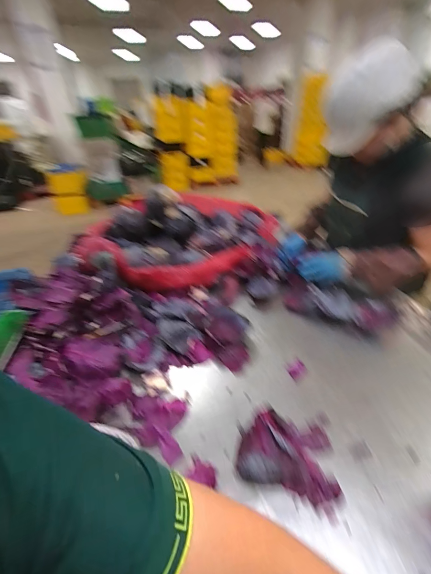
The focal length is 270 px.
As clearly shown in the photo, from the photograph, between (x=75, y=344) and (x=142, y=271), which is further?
(x=142, y=271)

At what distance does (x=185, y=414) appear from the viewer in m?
0.571

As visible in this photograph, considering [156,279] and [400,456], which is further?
[156,279]

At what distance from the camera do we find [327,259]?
0.917m

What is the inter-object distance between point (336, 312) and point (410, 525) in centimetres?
49.1

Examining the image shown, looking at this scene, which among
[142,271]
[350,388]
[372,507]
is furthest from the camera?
[142,271]

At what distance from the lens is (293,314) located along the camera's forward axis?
821mm

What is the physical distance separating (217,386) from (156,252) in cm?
50.2

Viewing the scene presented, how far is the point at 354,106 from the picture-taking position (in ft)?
2.585

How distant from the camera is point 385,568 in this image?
391 millimetres

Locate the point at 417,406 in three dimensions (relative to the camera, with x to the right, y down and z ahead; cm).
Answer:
(42.9, 25.4, 57.1)

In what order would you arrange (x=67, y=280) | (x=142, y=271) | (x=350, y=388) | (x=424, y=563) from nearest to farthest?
(x=424, y=563)
(x=350, y=388)
(x=142, y=271)
(x=67, y=280)

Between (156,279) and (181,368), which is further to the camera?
(156,279)

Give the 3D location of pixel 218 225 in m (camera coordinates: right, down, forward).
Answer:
(0.011, -0.256, 1.120)

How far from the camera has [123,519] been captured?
0.168m

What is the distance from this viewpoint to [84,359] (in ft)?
2.053

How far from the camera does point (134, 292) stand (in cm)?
83.5

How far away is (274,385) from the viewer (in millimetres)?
630

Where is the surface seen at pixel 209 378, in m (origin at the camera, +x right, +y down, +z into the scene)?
(-0.014, 0.218, 0.640)

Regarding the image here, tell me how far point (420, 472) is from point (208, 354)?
46.4cm

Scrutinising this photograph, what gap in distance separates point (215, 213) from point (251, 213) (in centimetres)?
17.6

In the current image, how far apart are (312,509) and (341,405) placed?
215 millimetres

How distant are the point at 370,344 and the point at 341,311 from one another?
0.401 feet
